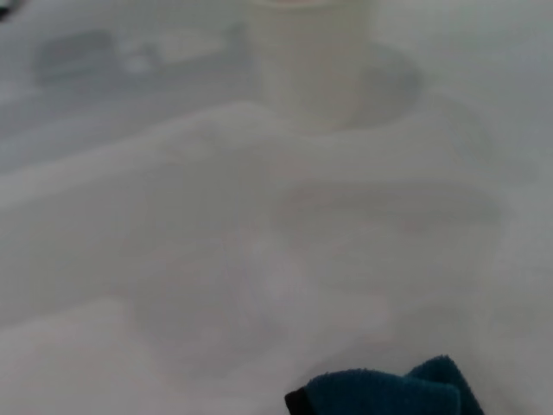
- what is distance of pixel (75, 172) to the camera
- around 30.1 cm
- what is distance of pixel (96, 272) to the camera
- around 26.4 cm
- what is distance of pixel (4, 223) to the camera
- around 28.4 cm
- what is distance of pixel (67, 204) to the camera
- around 28.9 cm
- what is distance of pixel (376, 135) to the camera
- around 29.8 cm
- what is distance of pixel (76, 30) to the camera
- around 37.4 cm
